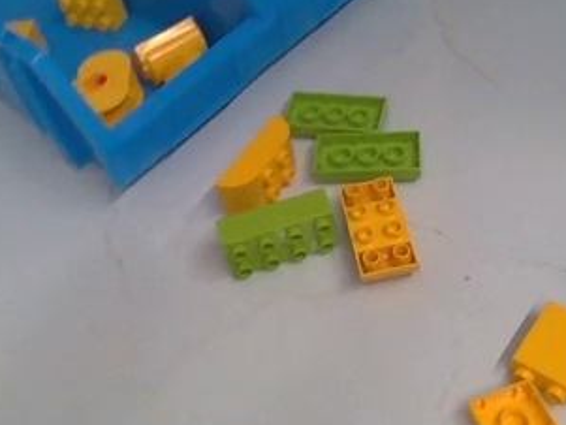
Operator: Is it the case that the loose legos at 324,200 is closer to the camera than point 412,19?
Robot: yes
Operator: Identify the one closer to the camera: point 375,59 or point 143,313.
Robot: point 143,313
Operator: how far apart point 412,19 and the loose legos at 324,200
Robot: 20.4 centimeters
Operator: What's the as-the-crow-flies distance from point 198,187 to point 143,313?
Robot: 9.4 centimeters
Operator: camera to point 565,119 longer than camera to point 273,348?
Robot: yes
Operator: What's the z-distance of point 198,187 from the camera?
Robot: 47.3 centimeters
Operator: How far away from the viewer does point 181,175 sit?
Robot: 48.1 centimeters
